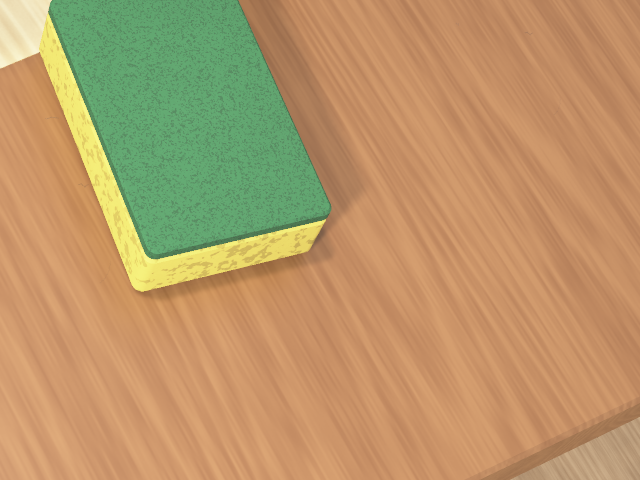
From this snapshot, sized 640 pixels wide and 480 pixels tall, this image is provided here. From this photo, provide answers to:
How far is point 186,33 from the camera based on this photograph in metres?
0.671

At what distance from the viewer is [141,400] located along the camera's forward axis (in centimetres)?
62.7

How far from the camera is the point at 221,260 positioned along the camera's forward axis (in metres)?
0.648

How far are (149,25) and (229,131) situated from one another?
0.052m

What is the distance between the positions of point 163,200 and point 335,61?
0.408 feet

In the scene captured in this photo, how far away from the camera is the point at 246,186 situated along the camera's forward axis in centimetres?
64.4

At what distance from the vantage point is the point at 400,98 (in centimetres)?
72.3

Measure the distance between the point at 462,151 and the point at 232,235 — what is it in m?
0.127

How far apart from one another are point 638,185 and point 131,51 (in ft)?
0.713

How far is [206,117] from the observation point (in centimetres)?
65.5

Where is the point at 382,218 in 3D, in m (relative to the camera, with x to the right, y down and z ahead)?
(0.024, -0.008, 0.692)

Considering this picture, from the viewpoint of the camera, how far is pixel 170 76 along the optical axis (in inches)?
25.95

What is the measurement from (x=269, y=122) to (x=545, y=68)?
0.148 m

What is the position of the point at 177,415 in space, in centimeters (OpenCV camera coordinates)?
(-5.0, 6.1, 62.8)

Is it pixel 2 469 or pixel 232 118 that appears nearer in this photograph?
pixel 2 469

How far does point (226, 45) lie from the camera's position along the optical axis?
67.3 cm

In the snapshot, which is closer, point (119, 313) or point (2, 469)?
point (2, 469)

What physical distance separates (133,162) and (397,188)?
0.116 m

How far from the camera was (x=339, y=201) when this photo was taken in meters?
0.691

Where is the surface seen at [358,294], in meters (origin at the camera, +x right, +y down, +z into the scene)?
(0.014, 0.020, 0.672)
